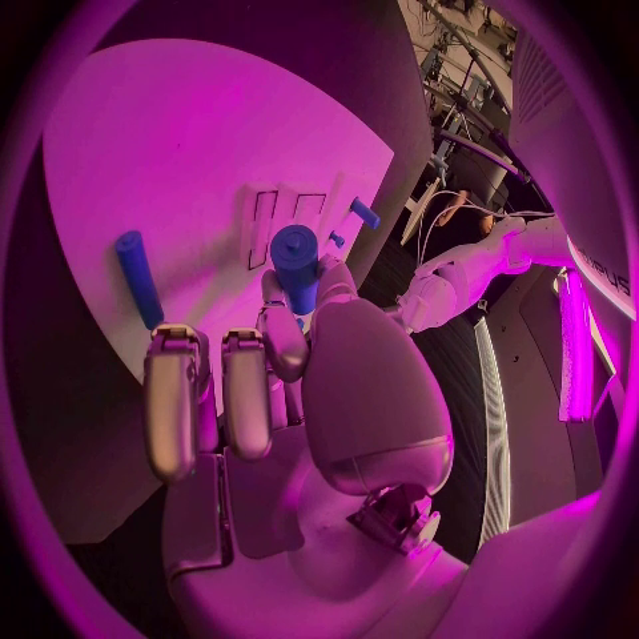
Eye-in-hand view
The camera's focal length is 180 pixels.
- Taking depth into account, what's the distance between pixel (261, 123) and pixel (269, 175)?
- A straight line from pixel (261, 123) to pixel (269, 175) would be 32 millimeters long.
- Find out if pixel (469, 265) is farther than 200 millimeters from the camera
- Yes.
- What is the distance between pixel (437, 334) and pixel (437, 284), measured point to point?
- The distance of pixel (437, 334) from pixel (437, 284) is about 1660 millimeters.
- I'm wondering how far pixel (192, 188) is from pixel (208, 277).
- The vector from pixel (208, 277) to pixel (192, 188) has a length of 58 millimeters.
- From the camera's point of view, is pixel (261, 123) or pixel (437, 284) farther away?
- Between pixel (261, 123) and pixel (437, 284), the one that lies farther from the camera is pixel (437, 284).
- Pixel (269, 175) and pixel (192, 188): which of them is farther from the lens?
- As for pixel (269, 175) and pixel (192, 188), the farther away is pixel (269, 175).
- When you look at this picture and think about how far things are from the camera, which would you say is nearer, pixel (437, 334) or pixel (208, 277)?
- When pixel (437, 334) and pixel (208, 277) are compared by distance to the camera, the closer is pixel (208, 277).
